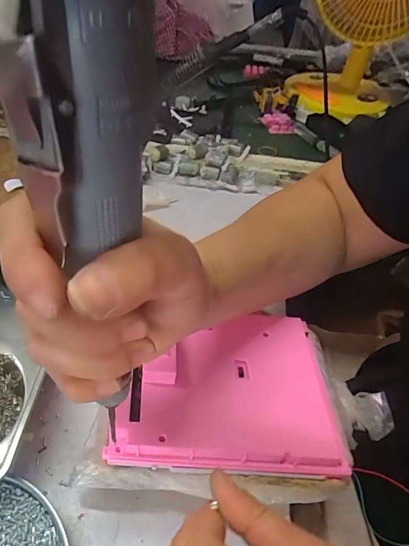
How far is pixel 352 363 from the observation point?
44.4 centimetres

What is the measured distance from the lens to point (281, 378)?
293mm

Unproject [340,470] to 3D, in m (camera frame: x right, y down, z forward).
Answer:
(0.084, 0.134, 0.251)

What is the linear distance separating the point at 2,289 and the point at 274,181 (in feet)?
1.331

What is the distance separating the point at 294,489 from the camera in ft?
0.804

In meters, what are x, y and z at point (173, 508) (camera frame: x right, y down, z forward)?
(-0.025, 0.172, 0.248)

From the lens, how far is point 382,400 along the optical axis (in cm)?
29.7

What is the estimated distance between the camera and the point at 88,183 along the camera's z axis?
116 mm

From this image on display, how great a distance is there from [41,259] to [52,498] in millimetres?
214

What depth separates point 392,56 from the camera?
92.4 centimetres

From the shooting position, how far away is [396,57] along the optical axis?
0.909 m

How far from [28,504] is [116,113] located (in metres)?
0.249

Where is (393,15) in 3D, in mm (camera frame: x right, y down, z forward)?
(266, -376, 700)

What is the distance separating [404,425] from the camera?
0.344 meters

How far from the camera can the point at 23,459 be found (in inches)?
9.91
